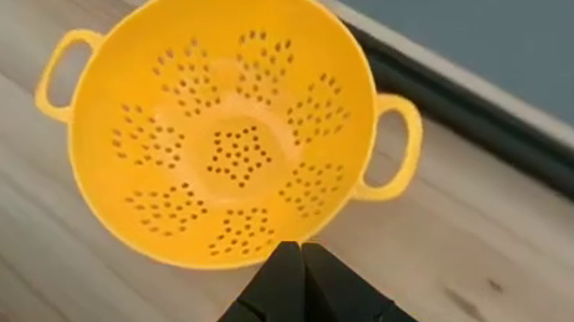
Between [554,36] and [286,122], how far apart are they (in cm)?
118.7

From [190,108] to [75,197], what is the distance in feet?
0.310

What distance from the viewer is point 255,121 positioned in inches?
11.69

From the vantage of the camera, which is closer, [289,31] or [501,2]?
[289,31]

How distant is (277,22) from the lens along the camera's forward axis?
0.269 meters

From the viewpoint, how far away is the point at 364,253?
0.908 ft

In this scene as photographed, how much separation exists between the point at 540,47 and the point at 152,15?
3.977 ft

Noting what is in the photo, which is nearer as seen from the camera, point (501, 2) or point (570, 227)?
point (570, 227)

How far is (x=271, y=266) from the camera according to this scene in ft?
0.290

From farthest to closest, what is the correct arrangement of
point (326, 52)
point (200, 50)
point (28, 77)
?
point (28, 77) → point (200, 50) → point (326, 52)

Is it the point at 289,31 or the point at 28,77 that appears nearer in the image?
the point at 289,31

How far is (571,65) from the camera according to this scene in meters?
1.206

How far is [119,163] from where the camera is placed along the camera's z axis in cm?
26.1

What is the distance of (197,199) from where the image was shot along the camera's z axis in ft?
0.920

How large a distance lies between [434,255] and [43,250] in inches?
9.32

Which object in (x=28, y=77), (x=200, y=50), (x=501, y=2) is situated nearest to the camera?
(x=200, y=50)

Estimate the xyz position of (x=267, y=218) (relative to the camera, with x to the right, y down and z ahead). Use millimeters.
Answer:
(-12, 32, 268)

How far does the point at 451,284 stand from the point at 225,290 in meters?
0.127

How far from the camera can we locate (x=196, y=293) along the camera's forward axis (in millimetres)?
275

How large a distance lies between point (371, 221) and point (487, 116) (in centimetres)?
9.0

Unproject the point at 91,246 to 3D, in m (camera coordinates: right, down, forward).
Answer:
(-0.121, 0.053, 0.287)

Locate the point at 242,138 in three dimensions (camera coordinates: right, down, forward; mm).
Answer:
(-28, -13, 295)

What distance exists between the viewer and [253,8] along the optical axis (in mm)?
266
